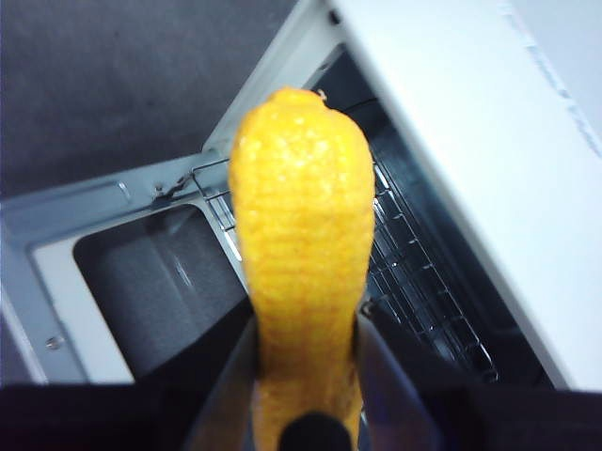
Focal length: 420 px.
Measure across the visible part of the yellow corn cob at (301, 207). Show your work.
Real size: about 8.6 cm
Endpoints: (295, 89), (314, 410)
Size in the image = sqrt((314 - 295)^2 + (410 - 89)^2) = 322 px
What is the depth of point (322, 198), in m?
0.10
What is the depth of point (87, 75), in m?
0.34
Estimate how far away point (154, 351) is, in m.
0.28
